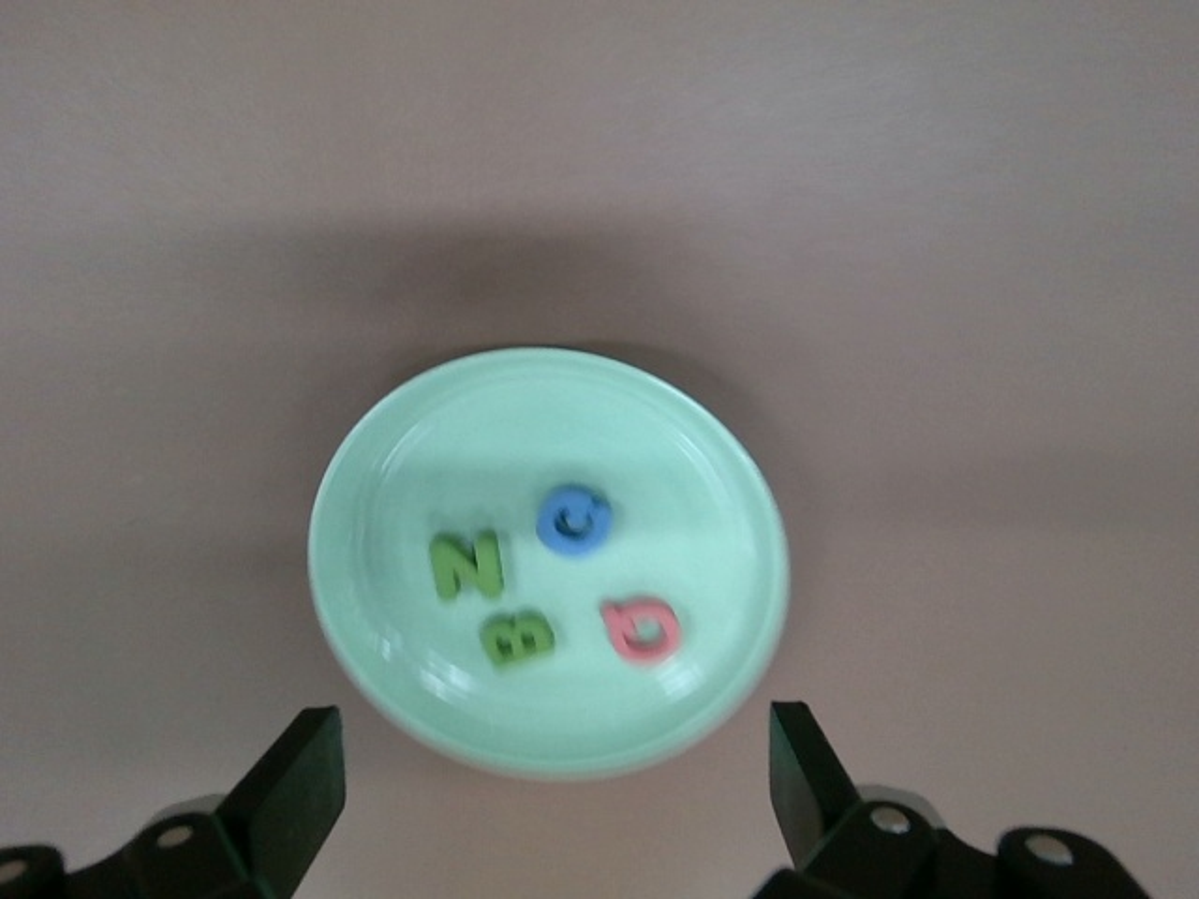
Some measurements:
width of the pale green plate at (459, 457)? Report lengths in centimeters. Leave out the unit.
19.7
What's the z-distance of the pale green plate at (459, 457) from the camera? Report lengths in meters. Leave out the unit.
0.308
